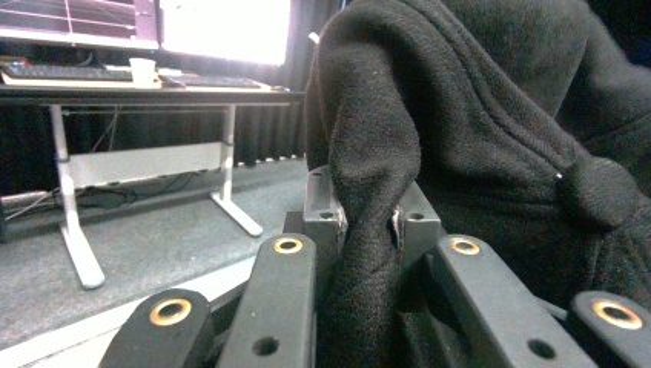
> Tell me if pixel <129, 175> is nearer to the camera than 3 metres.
Yes
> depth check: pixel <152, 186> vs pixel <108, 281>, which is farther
Looks like pixel <152, 186>.
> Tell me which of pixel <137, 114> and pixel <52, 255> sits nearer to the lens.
Pixel <52, 255>, I think.
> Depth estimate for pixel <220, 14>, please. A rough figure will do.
1.4 metres.
